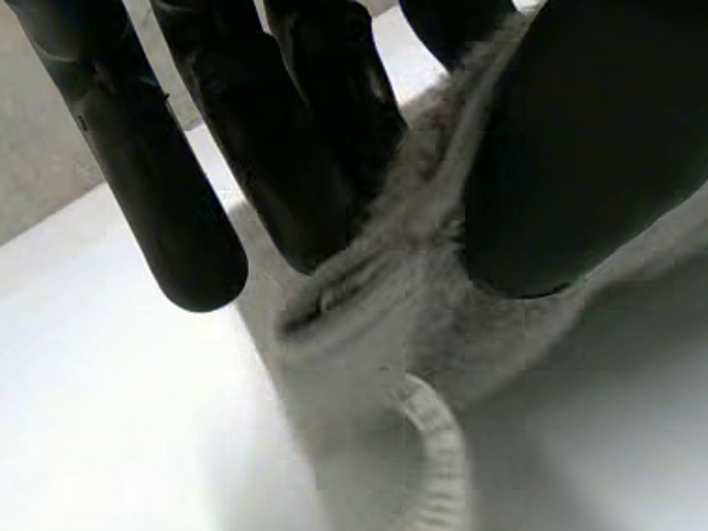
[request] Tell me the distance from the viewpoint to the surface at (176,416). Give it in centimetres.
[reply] about 30.5 cm
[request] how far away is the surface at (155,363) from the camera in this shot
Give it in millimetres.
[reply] about 352 mm
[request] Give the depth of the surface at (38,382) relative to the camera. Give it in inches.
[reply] about 15.6 in
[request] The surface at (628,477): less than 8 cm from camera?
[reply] no
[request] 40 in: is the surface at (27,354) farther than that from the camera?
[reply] no
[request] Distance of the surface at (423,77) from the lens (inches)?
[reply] about 21.3 in
